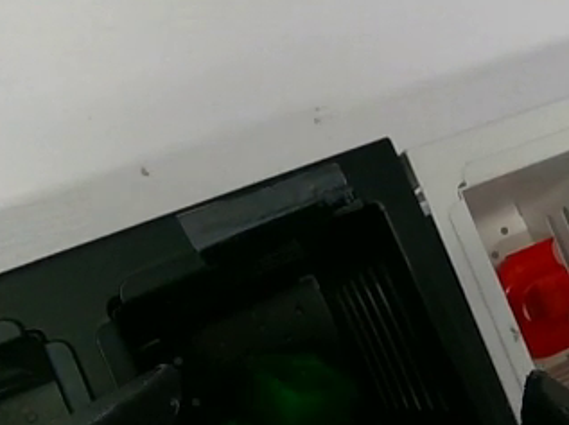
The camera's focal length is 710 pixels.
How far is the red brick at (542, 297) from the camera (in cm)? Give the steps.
Real span: about 4.8 cm
Edge pixels: (522, 247), (564, 350)
Span in the image = sqrt((564 - 522)^2 + (350 - 247)^2) = 111 px
Distance = focal length * real span / span in the image = 710 * 4.8 / 111 = 30.7 cm
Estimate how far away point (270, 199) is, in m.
0.18
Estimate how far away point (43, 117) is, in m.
0.30
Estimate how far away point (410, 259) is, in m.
0.19
